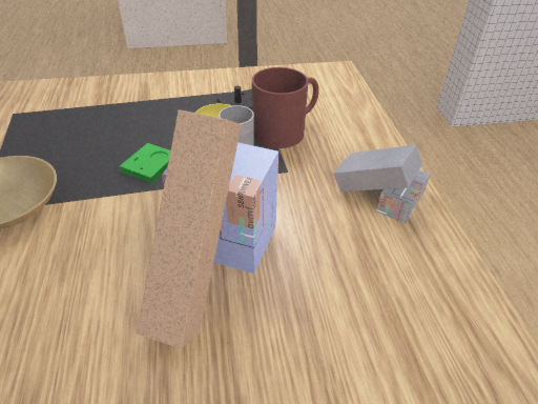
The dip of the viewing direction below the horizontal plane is 43°.
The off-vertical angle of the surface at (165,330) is 37°.
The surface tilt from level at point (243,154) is 0°.
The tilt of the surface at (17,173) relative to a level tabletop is 42°.
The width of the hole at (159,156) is 27 mm.
